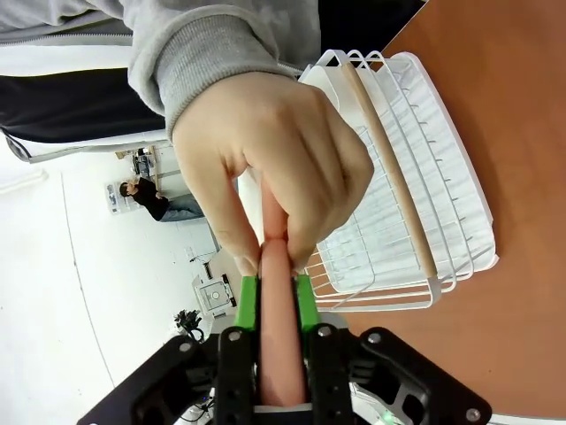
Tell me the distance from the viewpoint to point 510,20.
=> Around 24.0 cm.
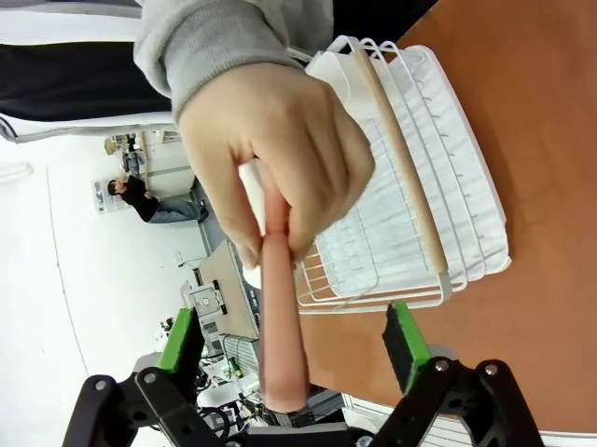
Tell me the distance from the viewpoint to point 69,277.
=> Around 418.1 cm.
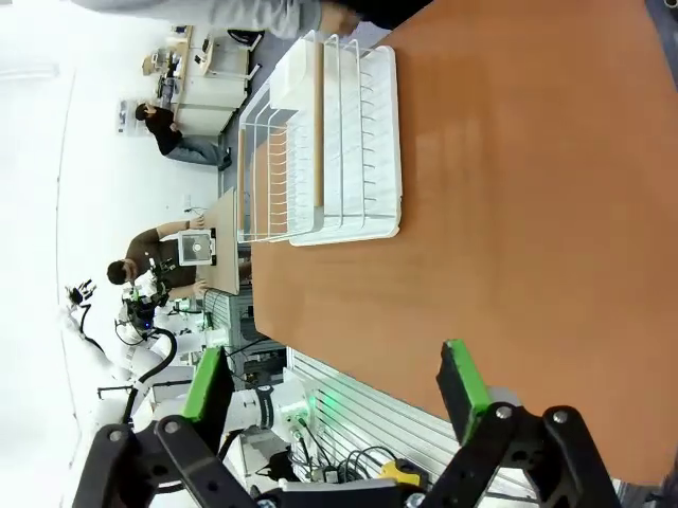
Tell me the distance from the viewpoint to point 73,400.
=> Around 420.4 cm.
